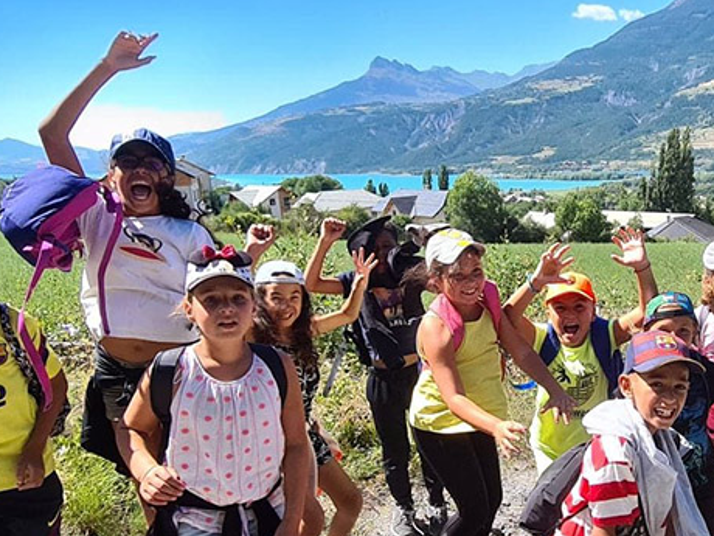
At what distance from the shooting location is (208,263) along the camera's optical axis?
251 cm

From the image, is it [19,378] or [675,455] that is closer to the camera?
[675,455]

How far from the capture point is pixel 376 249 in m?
3.89

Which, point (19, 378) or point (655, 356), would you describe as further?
point (19, 378)

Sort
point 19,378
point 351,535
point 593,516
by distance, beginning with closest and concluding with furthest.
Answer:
point 593,516
point 19,378
point 351,535

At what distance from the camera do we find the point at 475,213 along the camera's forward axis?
7107 centimetres

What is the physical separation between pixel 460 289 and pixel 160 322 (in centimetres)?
113

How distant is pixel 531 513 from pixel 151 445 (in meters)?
1.22

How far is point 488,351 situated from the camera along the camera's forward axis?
3185 mm

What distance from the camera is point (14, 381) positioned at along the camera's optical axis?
9.18ft

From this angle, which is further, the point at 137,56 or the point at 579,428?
the point at 137,56

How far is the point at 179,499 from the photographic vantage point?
248 centimetres

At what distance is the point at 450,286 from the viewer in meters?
3.02

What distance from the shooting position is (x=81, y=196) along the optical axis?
9.14 ft

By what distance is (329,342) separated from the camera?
7.43 metres

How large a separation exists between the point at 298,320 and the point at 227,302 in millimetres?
846

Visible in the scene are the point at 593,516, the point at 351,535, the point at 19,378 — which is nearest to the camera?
the point at 593,516

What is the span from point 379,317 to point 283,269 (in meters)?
0.87

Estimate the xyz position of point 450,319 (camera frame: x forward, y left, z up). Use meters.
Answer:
(3.00, -0.41, -0.21)

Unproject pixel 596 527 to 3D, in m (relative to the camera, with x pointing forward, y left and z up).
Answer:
(2.00, -0.70, -0.76)

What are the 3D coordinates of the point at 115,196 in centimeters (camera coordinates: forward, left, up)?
(305, 84, 26)

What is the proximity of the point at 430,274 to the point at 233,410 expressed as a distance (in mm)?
1058

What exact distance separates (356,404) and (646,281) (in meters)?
2.85
